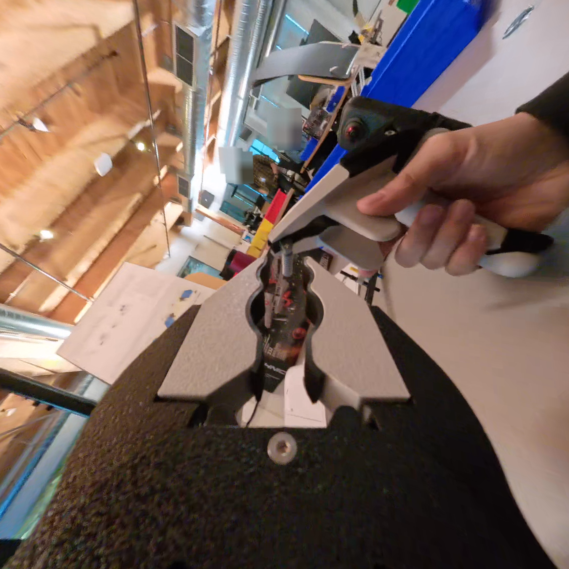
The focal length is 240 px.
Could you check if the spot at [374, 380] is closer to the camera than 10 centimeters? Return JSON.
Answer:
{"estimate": true}
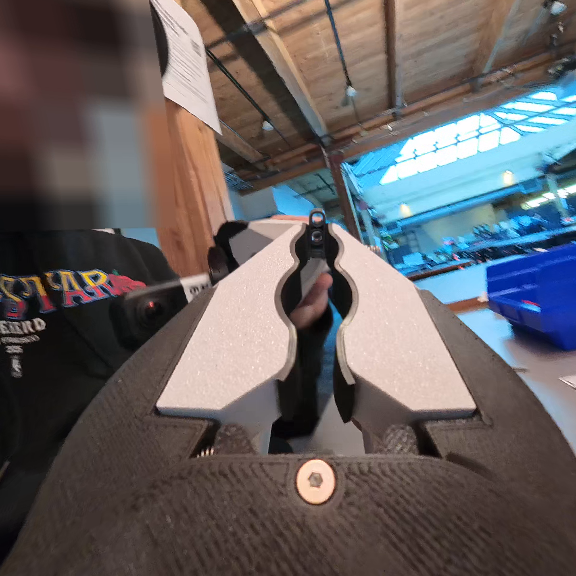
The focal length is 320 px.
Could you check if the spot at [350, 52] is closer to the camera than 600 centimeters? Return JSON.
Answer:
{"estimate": true}
